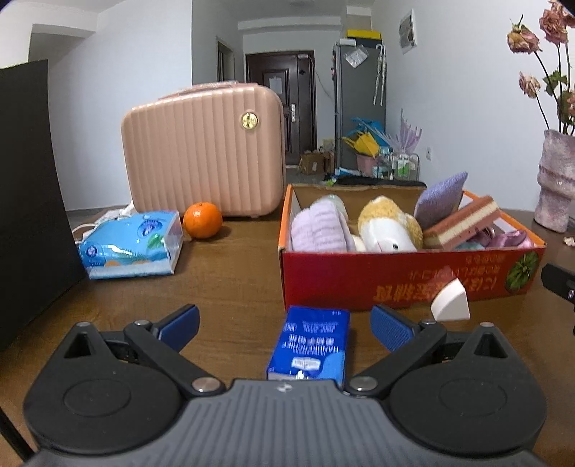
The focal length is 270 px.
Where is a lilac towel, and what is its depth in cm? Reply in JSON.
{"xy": [318, 226], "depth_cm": 25.6}
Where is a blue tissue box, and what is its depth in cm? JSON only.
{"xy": [133, 244], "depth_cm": 30.2}
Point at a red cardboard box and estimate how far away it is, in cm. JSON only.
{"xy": [395, 277], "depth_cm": 23.1}
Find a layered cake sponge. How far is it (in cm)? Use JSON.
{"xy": [464, 221], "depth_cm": 26.7}
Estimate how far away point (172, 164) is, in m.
0.433
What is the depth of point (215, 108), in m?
0.390
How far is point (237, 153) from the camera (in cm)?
42.4
